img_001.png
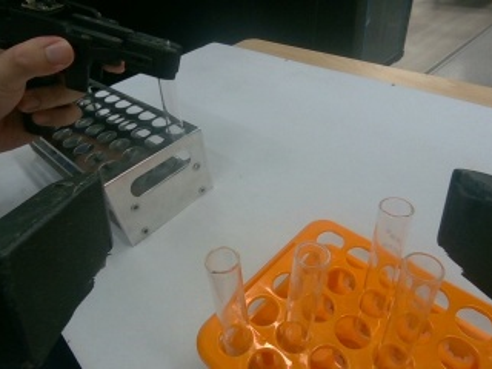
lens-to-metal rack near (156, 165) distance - 0.286 m
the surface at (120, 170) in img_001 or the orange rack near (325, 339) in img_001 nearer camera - The orange rack near (325, 339) in img_001
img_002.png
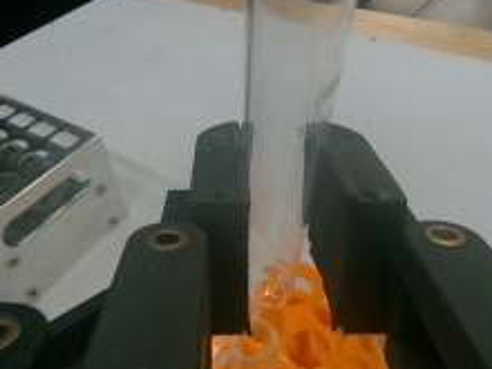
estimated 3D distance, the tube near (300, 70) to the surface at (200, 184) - 0.026 m
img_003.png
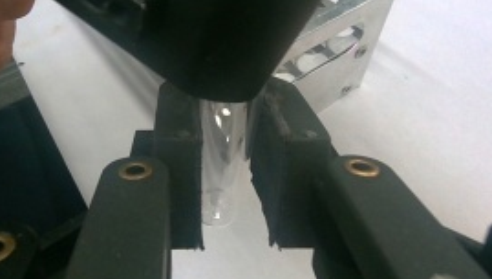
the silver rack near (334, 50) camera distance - 0.216 m
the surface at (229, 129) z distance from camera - 0.091 m
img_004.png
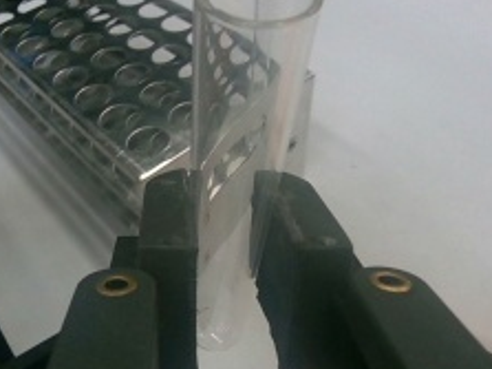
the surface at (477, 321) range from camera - 0.224 m
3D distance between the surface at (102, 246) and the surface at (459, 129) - 0.227 m
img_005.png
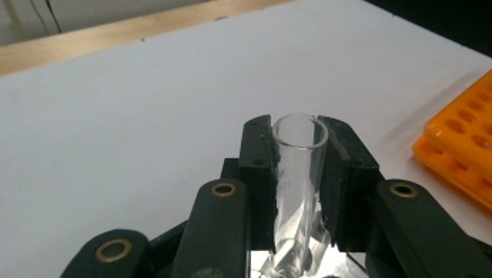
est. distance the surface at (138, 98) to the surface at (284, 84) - 0.155 m
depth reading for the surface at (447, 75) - 0.390 m
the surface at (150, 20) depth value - 0.473 m
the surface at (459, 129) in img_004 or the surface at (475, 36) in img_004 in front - The surface at (459, 129) in img_004
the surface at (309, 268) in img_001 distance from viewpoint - 0.132 m
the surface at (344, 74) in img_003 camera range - 0.238 m
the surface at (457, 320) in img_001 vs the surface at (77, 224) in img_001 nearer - The surface at (77, 224) in img_001
